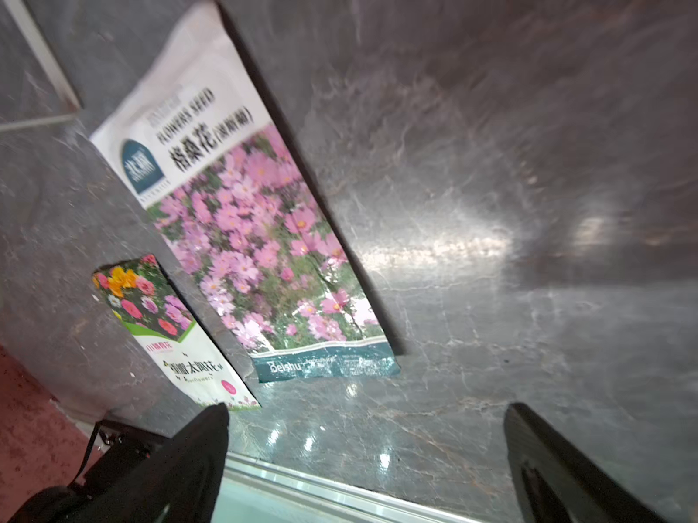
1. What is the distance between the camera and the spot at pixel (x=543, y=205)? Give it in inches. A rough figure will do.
4 inches
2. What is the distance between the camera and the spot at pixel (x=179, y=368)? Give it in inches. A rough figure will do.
11 inches
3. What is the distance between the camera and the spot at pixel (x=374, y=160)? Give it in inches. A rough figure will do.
4 inches
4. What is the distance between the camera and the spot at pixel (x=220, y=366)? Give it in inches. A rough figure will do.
10 inches
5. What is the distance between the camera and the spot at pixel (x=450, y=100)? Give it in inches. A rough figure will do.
4 inches
